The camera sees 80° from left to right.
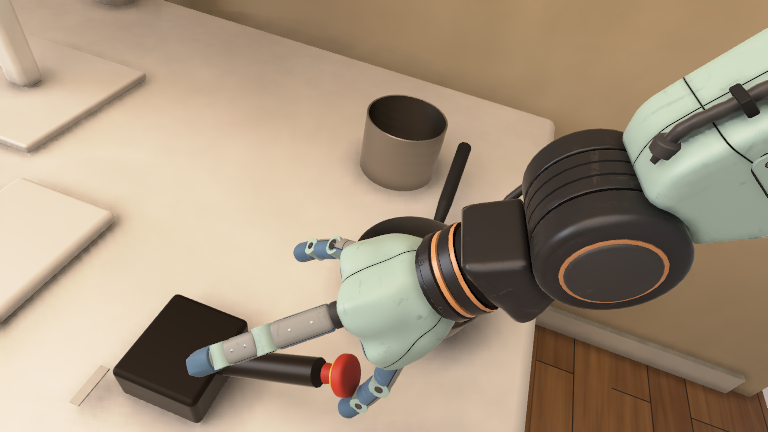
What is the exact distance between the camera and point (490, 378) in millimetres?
536

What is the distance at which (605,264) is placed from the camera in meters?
0.211

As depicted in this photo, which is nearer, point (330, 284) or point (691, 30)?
point (330, 284)

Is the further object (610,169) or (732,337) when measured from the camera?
(732,337)

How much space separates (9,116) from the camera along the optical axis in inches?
27.62

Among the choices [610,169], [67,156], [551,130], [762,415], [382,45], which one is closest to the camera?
[610,169]

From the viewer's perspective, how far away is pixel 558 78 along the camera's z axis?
3.279 feet

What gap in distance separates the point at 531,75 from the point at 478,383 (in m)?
0.736

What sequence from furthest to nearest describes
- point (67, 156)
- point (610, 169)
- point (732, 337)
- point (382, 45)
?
point (732, 337)
point (382, 45)
point (67, 156)
point (610, 169)

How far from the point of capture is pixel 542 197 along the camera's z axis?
0.770 ft

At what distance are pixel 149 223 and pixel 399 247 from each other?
0.460 metres

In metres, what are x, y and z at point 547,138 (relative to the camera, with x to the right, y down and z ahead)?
(0.333, -0.158, 0.925)

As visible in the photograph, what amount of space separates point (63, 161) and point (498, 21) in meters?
0.842

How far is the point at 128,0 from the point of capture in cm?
104.1

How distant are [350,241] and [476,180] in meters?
0.465

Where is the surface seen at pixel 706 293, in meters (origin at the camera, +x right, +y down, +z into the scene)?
(0.887, 0.213, 1.248)

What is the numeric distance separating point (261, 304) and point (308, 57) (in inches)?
25.26

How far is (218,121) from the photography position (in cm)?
79.7

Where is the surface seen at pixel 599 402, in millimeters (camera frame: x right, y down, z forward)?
(648, 561, 1365)

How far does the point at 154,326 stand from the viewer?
465mm

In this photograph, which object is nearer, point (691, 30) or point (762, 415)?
point (691, 30)

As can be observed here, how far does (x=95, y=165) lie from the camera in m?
0.678

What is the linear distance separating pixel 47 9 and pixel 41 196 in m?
0.627
